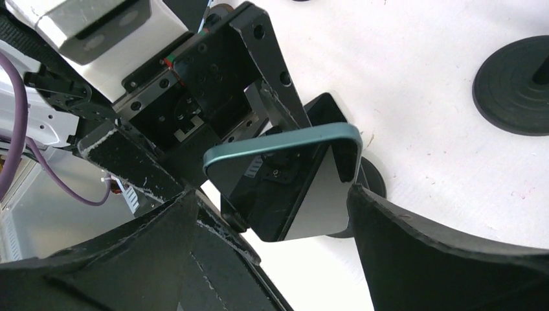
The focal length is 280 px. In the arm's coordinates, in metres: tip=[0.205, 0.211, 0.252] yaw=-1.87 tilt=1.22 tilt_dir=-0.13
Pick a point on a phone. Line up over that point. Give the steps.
Phone: at (281, 174)
Going straight down, the gripper lands at: (272, 191)
Gap right in the picture ≈ 0.010 m
Gap up in the picture ≈ 0.006 m
Picture right, in the arm's axes = (cos(yaw), sin(yaw)) = (cos(-1.87), sin(-1.87)) = (-0.295, -0.956)
Picture up, in the arm's axes = (-sin(yaw), cos(yaw)) = (0.956, -0.295)
Move = gap right · picture right + gap up · picture up = 0.010 · (-0.295, -0.956) + 0.006 · (0.956, -0.295) = (0.003, -0.011) m
Target = tip + move = (0.205, 0.211) + (0.003, -0.011) = (0.208, 0.200) m
Length of the move = √(0.003² + (-0.011)²) = 0.011 m
Already lined up (within 0.02 m)? 0.011 < 0.02, so yes
